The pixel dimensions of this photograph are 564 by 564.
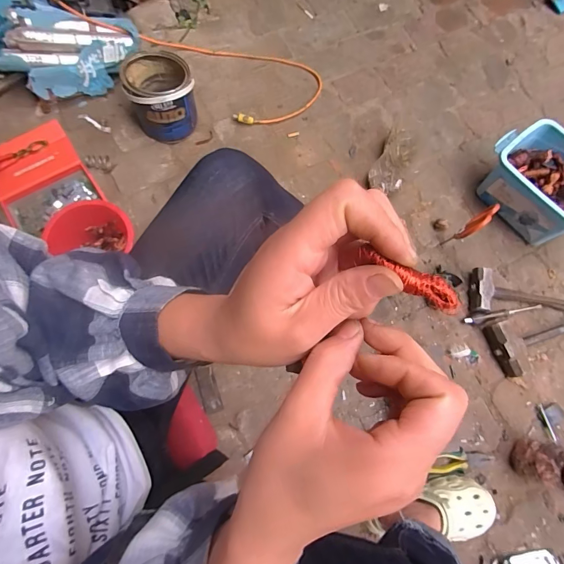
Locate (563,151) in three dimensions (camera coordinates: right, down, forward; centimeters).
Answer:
(65.3, -30.2, 82.0)

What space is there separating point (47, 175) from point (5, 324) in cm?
83.7

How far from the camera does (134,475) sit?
393 millimetres

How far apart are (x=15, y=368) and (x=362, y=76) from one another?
111.0cm

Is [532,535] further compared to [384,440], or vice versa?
[532,535]

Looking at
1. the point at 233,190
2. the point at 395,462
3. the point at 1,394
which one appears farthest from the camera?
the point at 233,190

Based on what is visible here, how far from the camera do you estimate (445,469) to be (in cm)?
74.1

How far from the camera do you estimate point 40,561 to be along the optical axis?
0.226m

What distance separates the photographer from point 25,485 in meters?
0.235

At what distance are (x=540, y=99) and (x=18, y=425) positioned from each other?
1322 millimetres

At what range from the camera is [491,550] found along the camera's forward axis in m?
0.696

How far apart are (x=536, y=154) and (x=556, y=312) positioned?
380 mm

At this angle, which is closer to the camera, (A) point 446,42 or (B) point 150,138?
(B) point 150,138

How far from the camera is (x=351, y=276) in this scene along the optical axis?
0.167 meters

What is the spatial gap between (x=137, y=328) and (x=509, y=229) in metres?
0.963

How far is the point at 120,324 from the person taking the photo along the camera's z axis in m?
0.258

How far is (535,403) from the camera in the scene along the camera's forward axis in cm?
78.0

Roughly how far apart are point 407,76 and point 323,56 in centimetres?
25.3

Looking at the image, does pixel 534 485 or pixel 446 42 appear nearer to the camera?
pixel 534 485

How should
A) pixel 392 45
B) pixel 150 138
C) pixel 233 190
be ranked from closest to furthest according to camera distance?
pixel 233 190, pixel 150 138, pixel 392 45

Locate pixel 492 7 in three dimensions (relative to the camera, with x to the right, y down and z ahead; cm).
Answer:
(65.2, -85.0, 109.5)

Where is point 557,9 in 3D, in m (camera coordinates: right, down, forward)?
(0.846, -0.834, 1.085)

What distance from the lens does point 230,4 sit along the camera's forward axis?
1085mm
